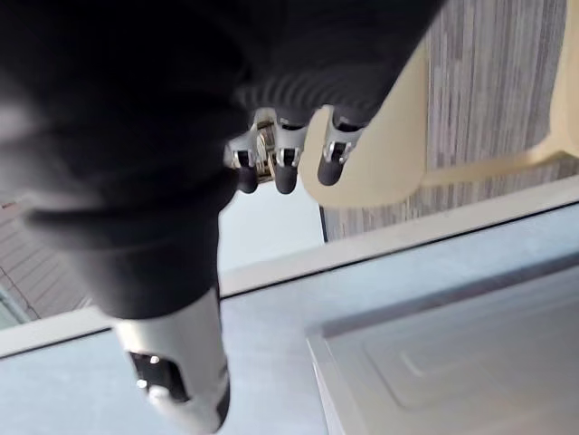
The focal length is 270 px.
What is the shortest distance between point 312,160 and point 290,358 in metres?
0.363

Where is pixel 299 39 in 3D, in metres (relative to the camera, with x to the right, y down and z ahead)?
(0.004, -0.038, 0.055)

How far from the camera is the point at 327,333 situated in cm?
50.8

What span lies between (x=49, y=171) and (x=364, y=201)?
398 millimetres

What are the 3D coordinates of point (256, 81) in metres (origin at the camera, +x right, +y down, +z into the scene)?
(-0.006, -0.033, 0.061)

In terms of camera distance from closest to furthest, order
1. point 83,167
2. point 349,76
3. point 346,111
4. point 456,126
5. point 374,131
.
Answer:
point 83,167
point 349,76
point 346,111
point 374,131
point 456,126

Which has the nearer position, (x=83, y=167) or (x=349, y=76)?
(x=83, y=167)

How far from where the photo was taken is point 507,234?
0.485 metres

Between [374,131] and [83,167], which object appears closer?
[83,167]

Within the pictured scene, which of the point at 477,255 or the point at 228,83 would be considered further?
the point at 477,255

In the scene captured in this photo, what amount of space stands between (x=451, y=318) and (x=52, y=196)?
1.946ft

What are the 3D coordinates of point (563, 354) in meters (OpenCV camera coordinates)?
(0.395, 0.178, 0.376)

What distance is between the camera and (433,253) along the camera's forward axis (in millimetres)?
496

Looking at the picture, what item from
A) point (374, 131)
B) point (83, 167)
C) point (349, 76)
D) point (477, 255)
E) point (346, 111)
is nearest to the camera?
point (83, 167)

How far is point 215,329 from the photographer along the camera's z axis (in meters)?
0.066

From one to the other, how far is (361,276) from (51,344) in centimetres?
55.5

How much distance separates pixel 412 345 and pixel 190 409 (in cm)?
49.1

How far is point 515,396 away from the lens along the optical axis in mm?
348

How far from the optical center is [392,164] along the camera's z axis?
0.385 m

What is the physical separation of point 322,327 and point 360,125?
0.441 metres

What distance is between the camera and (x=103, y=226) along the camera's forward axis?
0.148 feet

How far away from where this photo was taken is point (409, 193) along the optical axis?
0.391 m

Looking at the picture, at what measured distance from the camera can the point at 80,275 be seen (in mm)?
50
